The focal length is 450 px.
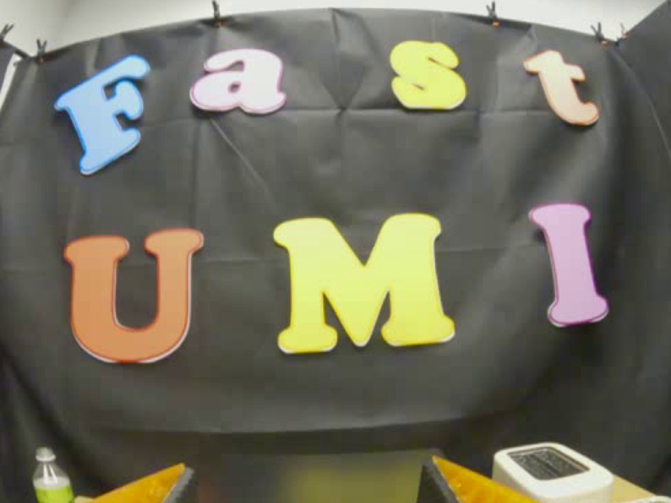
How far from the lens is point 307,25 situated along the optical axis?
112.3 centimetres

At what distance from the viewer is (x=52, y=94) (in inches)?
40.08

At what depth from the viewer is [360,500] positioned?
1.307 feet

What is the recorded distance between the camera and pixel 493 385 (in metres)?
0.793

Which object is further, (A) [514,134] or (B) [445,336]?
(A) [514,134]

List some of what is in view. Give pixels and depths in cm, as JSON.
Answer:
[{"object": "green bottle", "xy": [52, 484], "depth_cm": 45.7}]

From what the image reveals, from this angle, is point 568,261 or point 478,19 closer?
point 568,261

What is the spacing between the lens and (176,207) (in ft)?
3.003

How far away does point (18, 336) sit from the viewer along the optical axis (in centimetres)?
77.2

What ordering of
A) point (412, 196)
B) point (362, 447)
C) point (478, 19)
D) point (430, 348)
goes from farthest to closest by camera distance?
point (478, 19) → point (412, 196) → point (430, 348) → point (362, 447)

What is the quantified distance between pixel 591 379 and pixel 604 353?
74 mm

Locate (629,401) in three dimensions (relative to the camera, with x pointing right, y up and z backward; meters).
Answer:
(0.684, -0.361, -0.804)

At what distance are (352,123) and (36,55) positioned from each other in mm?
1075

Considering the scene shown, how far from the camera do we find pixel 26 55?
3.471ft

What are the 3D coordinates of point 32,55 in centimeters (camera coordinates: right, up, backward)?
(-98.8, 81.6, -110.6)

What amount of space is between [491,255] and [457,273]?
0.302ft

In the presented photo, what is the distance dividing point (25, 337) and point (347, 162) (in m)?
0.832

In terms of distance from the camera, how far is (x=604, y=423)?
0.793 meters
